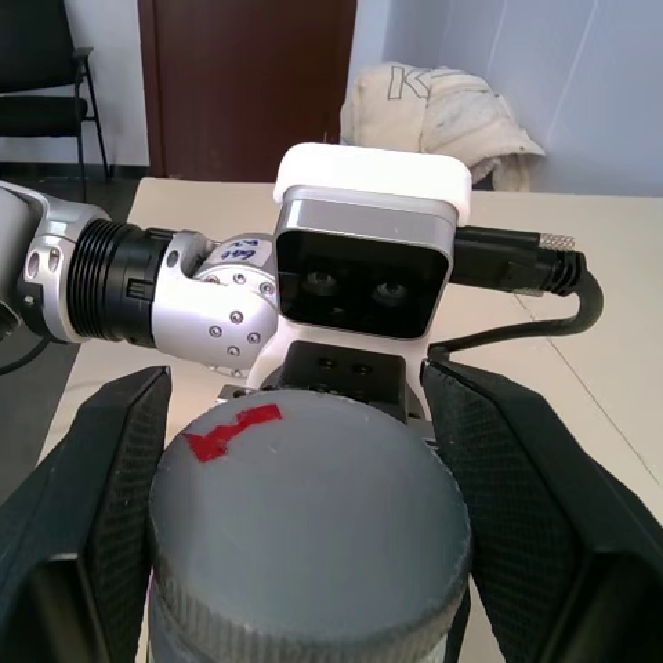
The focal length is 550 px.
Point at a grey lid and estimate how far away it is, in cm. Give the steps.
Pixel: (315, 542)
Endpoints: (152, 525), (468, 525)
Span in pixels = 468 - 152 = 316 px
Actual span: about 4.3 cm
Depth = focal length * actual span / span in pixels = 550 * 4.3 / 316 = 7.5 cm
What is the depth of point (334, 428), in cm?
8.7
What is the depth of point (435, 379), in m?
0.100
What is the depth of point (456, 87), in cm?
108.2
